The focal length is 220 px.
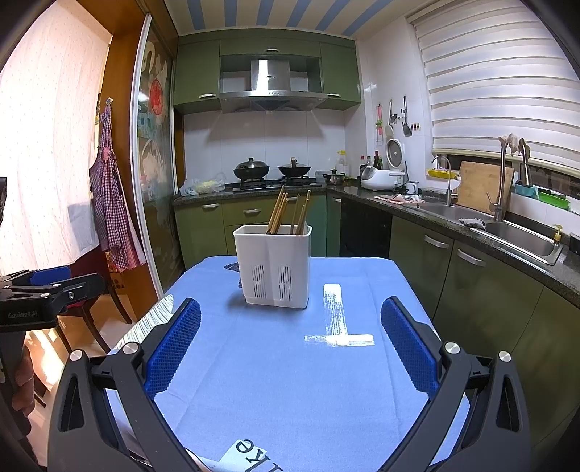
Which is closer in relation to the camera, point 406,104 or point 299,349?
point 299,349

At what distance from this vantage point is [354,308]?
427 mm

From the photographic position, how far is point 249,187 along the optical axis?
6.153 ft

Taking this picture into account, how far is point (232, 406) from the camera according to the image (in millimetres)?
227

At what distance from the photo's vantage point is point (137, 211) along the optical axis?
3.404ft

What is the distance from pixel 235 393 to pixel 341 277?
388mm

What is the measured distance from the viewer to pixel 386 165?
1.75 meters

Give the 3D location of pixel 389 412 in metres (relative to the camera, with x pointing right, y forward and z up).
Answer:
(0.129, 0.200, -0.221)

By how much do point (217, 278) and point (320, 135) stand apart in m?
2.13

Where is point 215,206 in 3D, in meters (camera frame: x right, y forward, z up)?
(-0.579, 1.695, 0.259)

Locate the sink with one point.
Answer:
(522, 236)

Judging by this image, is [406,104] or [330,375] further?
[406,104]

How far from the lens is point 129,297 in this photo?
123.1 centimetres

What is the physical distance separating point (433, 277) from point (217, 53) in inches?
89.79

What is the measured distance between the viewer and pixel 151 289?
47.70 inches

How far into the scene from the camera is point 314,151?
2.27 meters

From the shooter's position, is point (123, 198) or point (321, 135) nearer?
point (123, 198)

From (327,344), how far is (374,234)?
3.266ft
